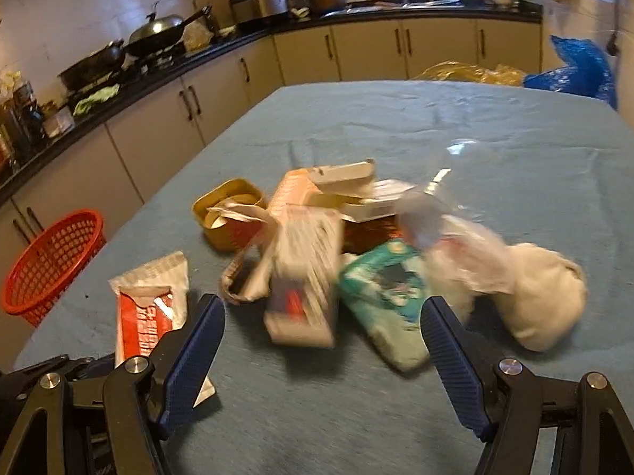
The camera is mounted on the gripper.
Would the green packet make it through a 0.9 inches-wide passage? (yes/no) No
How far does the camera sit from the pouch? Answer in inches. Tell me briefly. 7.5 inches, roughly.
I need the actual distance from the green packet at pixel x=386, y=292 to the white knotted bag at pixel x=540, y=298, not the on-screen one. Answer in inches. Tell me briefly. It comes to 3.7 inches.
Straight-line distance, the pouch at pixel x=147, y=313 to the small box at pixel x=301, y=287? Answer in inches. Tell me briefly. About 4.4 inches, straight-line.
